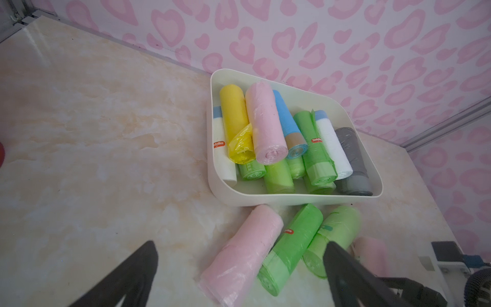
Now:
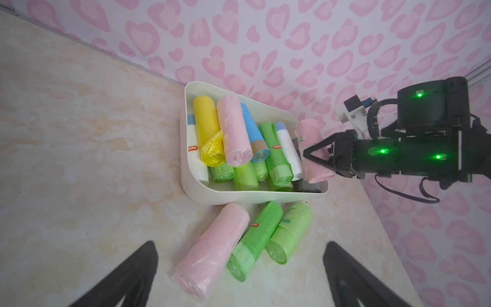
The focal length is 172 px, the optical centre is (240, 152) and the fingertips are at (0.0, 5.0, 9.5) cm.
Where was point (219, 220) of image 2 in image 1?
[248, 225]
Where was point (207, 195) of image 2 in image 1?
[234, 197]
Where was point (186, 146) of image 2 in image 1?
[212, 141]
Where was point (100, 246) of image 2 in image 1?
[128, 246]
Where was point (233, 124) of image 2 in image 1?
[263, 116]
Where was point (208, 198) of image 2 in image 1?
[235, 200]
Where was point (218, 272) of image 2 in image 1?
[246, 286]
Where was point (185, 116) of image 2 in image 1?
[211, 108]
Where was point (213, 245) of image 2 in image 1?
[242, 254]
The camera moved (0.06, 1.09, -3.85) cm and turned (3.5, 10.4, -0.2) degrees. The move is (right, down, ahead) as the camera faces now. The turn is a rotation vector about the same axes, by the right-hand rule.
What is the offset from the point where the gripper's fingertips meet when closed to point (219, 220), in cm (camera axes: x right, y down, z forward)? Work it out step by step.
In image 1: (248, 225)
Lens distortion: small
Without the rotation = (248, 225) rotated by (-3.5, -10.4, 0.2) degrees = (216, 238)
Shift in y = 238 − 220 = 18 px
Pixels from centre = 238 − 152 = 86 px
Depth = (focal length × move down − pixels from centre × move ahead) ÷ shift = (172 × 1.09 − 86 × (-3.85)) ÷ 18 = (187.48 − (-331.1)) ÷ 18 = 518.58 ÷ 18 = 28.8 cm
Right of the camera ≈ -3.6 cm
Down from the camera ≈ 10.6 cm
Offset = (right, down, depth) − fingertips = (-3.6, 10.6, 28.8) − (0.0, 5.0, 9.5) = (-3.6, 5.6, 19.3) cm
Between the fingers? no
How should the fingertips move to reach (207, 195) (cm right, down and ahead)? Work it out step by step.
In image 1: (234, 197)
Lens distortion: small
Without the rotation = (234, 197) rotated by (-3.5, -10.4, 0.2) degrees = (202, 210)
Shift in y = 210 − 195 = 15 px
Pixels from centre = 210 − 152 = 58 px
Depth = (focal length × move down − pixels from centre × move ahead) ÷ shift = (172 × 1.09 − 58 × (-3.85)) ÷ 15 = (187.48 − (-223.3)) ÷ 15 = 410.78 ÷ 15 = 27.4 cm
Right of the camera ≈ -5.2 cm
Down from the camera ≈ 6.3 cm
Offset = (right, down, depth) − fingertips = (-5.2, 6.3, 27.4) − (0.0, 5.0, 9.5) = (-5.2, 1.3, 17.9) cm
Between the fingers? no
